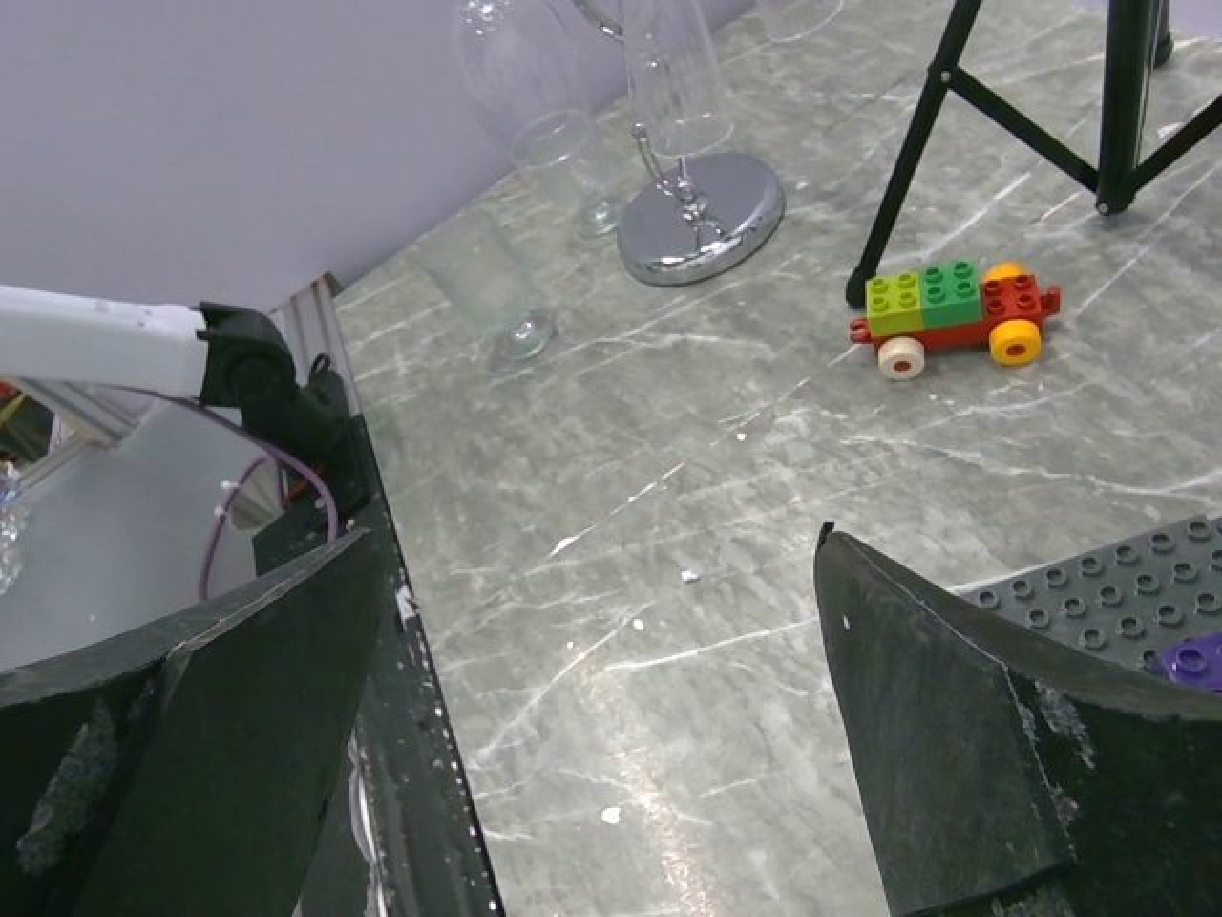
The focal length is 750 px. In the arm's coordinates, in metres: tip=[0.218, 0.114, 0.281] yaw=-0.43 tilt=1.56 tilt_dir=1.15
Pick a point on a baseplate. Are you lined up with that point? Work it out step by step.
Baseplate: pixel (1127, 600)
Where the gripper would land if it went straight down: (843, 836)
Gap right in the picture ≈ 0.144 m
Gap up in the picture ≈ 0.082 m
Picture right, in the arm's axes = (cos(yaw), sin(yaw)) = (cos(-0.43), sin(-0.43)) = (0.909, -0.417)
Picture up, in the arm's axes = (-sin(yaw), cos(yaw)) = (0.417, 0.909)
Move = gap right × picture right + gap up × picture up = 0.144 × (0.909, -0.417) + 0.082 × (0.417, 0.909) = (0.165, 0.014) m
Goal = tip + move = (0.218, 0.114) + (0.165, 0.014) = (0.383, 0.128) m
Length of the move = √(0.165² + 0.014²) = 0.166 m
Lined up (within 0.02 m)? 0.166 ≥ 0.02, so no
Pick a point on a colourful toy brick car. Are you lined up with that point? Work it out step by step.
Colourful toy brick car: pixel (944, 306)
Where the gripper would land if it went straight down: (843, 836)
Gap right in the picture ≈ 0.112 m
Gap up in the picture ≈ 0.265 m
Picture right, in the arm's axes = (cos(yaw), sin(yaw)) = (cos(-0.43), sin(-0.43)) = (0.909, -0.417)
Picture up, in the arm's axes = (-sin(yaw), cos(yaw)) = (0.417, 0.909)
Move = gap right × picture right + gap up × picture up = 0.112 × (0.909, -0.417) + 0.265 × (0.417, 0.909) = (0.212, 0.194) m
Goal = tip + move = (0.218, 0.114) + (0.212, 0.194) = (0.430, 0.308) m
Length of the move = √(0.212² + 0.194²) = 0.287 m
Lined up (within 0.02 m)? 0.287 ≥ 0.02, so no
